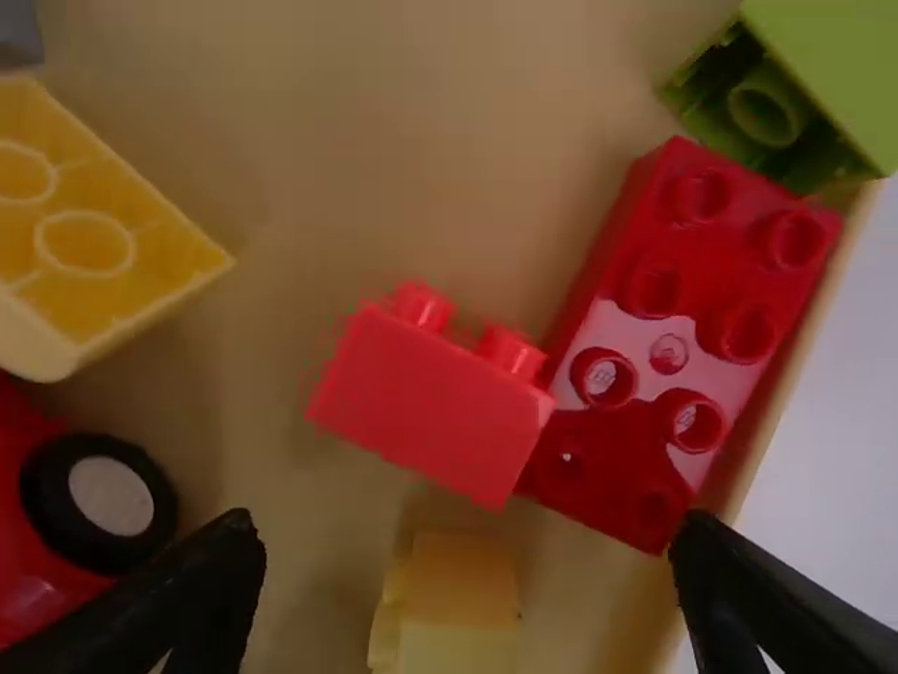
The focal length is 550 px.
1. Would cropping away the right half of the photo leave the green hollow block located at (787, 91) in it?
no
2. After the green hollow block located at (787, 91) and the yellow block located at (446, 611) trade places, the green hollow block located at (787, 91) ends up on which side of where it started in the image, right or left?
left
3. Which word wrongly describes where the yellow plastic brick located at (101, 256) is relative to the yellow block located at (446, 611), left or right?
right
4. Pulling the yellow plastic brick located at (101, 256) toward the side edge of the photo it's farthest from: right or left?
right
